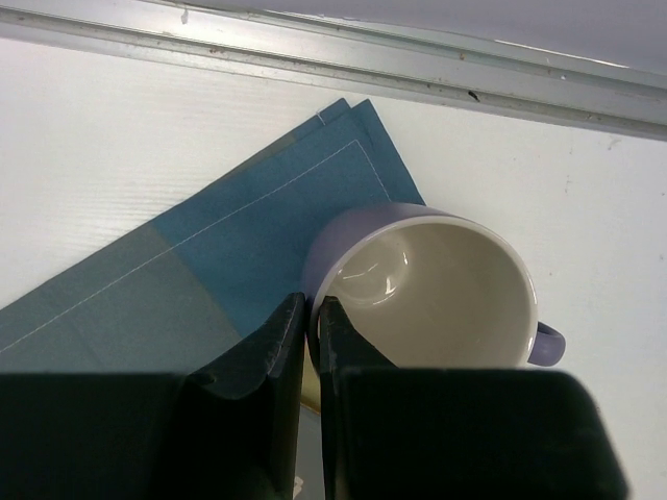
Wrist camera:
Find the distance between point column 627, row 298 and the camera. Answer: 316 millimetres
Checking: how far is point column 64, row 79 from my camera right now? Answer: 245 millimetres
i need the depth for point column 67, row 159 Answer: 247 millimetres
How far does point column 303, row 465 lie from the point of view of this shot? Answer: 270 millimetres
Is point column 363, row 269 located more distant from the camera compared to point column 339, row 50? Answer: nope
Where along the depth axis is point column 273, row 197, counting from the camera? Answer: 265 millimetres
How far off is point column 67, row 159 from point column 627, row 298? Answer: 412 millimetres
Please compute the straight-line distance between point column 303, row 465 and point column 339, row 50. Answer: 280 millimetres
